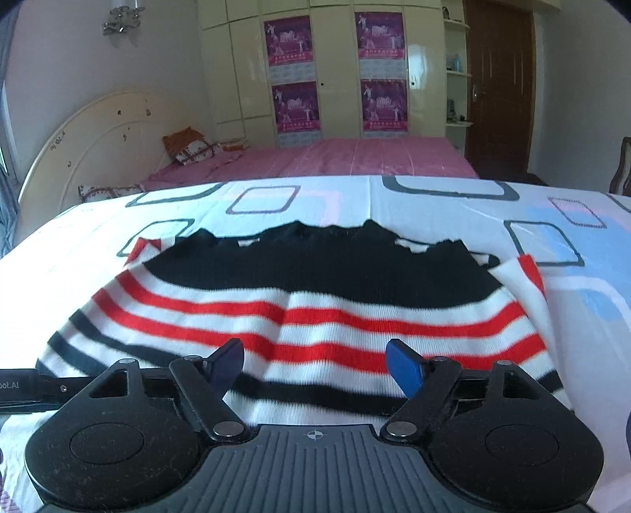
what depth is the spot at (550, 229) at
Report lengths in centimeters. That's 33.7 centimeters.
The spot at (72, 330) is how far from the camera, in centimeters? Somewhere near 22.0 centimeters.
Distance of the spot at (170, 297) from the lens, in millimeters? About 268 millimeters from the camera.
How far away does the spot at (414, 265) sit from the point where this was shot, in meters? Estimated at 0.285 meters.
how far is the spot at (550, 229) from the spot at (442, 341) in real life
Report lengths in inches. 12.3 inches
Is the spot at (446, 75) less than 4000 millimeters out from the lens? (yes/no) Yes
